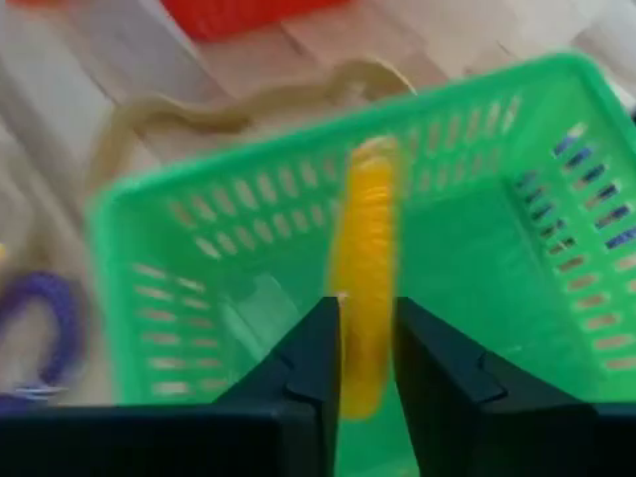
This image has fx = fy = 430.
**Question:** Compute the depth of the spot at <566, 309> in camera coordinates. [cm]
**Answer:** Approx. 15.3 centimetres

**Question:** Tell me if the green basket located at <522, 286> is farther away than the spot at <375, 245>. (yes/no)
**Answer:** Yes

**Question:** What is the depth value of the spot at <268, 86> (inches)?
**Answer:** Approx. 7.7 inches

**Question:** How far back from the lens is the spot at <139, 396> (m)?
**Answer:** Approx. 0.106 metres

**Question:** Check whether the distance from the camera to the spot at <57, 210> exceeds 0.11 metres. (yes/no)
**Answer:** Yes

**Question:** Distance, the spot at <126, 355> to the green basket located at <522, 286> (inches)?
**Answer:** Approx. 5.3 inches

